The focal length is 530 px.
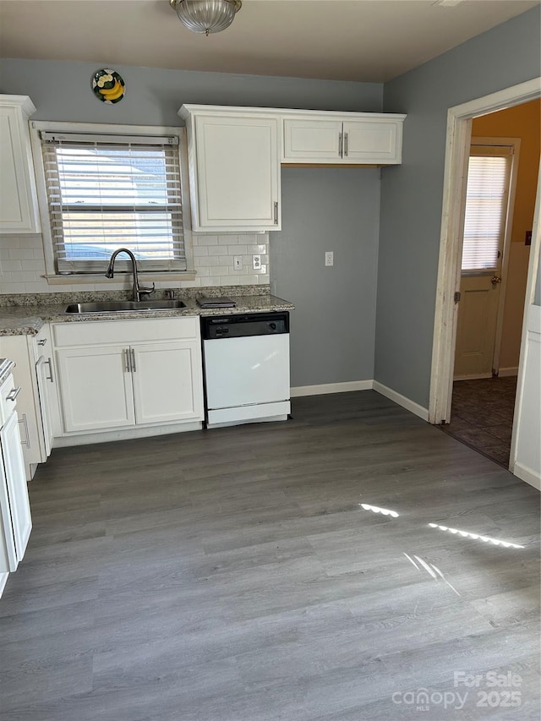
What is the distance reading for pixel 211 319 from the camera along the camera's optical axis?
3.64 m

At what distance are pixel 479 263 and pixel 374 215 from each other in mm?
1146

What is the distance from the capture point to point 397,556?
2.35 metres

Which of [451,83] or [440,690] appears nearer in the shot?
[440,690]

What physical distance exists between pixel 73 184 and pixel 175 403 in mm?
1731

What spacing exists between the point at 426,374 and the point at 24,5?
3312 millimetres

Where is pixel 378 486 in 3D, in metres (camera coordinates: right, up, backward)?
(0.61, -0.71, -2.98)

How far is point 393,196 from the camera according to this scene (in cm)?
424

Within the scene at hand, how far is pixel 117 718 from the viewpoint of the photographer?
5.22 feet

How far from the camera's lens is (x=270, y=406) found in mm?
3924

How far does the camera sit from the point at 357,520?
264 centimetres

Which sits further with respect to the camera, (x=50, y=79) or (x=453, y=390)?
(x=453, y=390)

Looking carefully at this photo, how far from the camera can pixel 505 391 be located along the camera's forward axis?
464cm

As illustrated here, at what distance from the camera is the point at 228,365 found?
12.3 feet

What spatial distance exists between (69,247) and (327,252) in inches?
79.8

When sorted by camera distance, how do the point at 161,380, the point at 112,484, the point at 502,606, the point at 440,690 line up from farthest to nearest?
1. the point at 161,380
2. the point at 112,484
3. the point at 502,606
4. the point at 440,690

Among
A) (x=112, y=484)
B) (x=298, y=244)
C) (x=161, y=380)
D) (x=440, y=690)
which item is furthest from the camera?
(x=298, y=244)

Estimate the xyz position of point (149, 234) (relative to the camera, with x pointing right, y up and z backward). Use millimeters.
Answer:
(-919, 955, -3982)

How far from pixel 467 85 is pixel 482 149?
1.44m

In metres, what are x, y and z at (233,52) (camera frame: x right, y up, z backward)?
(-0.24, 1.98, -3.38)

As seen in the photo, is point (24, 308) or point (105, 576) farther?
point (24, 308)

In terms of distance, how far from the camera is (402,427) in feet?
12.7

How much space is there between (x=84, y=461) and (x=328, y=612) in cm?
198
